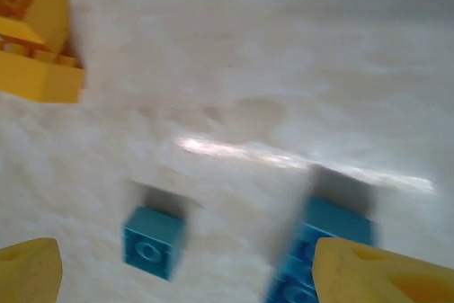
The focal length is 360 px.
the small blue brick located at [154, 234] forward offset from the fingertips along the gripper's axis = 8.1 cm
sideways offset of the small blue brick located at [154, 234] from fingertips = left by 1.8 cm
